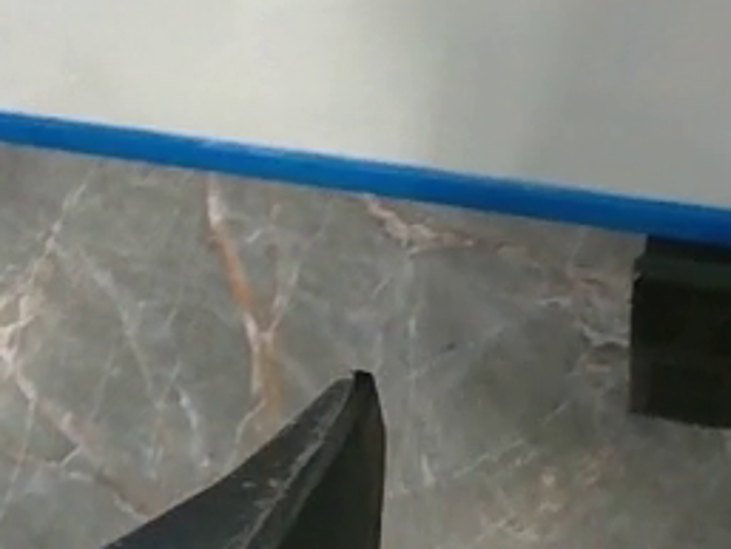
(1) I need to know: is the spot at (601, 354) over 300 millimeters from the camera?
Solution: Nope
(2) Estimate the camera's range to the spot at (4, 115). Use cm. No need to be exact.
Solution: Approximately 15 centimeters
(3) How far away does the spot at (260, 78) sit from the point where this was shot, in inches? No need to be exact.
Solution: Approximately 5 inches
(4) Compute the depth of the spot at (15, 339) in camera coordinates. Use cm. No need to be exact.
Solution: Approximately 20 centimeters
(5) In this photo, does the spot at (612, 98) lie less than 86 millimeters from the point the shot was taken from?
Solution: Nope
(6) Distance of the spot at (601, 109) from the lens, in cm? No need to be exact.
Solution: Approximately 11 centimeters
